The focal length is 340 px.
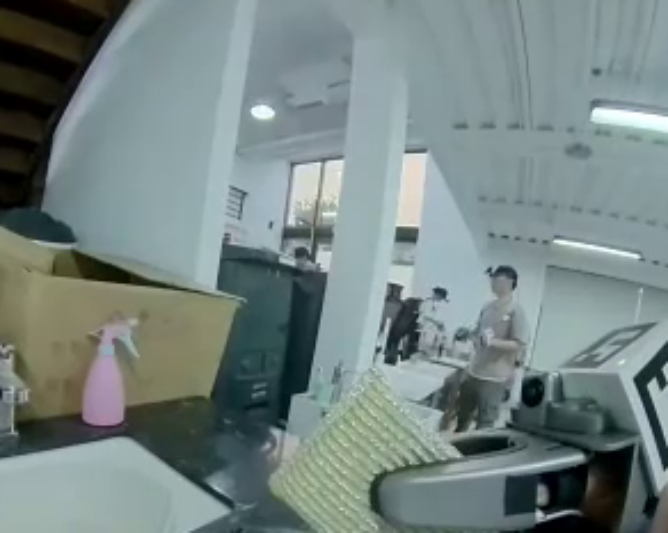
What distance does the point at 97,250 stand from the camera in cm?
138.0

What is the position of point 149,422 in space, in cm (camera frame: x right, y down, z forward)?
(-36.1, 30.4, 57.3)

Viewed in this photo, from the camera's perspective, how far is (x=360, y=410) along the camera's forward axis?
0.17 m

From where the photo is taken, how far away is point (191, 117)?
3.885ft

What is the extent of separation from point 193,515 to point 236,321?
1.06 meters

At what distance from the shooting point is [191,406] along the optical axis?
0.71 meters

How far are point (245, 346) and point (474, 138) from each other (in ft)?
10.16

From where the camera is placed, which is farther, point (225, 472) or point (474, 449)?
point (225, 472)

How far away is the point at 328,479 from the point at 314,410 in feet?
3.48

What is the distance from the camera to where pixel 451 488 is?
0.467 ft

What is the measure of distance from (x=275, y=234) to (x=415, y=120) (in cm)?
262.0

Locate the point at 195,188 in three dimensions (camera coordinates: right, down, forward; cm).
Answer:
(-44.1, -27.5, 111.3)

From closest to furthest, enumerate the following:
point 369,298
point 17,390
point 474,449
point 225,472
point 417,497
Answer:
point 417,497 → point 474,449 → point 17,390 → point 225,472 → point 369,298

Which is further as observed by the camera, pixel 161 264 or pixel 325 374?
pixel 325 374

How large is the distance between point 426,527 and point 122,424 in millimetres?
619

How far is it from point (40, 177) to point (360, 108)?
2.03 meters

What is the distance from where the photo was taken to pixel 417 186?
177.94 inches

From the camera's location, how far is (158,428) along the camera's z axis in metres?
0.55

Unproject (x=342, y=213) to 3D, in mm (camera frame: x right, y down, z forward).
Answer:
(43, -269, 1864)

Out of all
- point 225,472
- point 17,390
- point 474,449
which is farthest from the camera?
point 225,472

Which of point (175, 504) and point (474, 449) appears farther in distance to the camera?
point (175, 504)

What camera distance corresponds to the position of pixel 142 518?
0.31m

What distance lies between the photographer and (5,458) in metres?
0.31
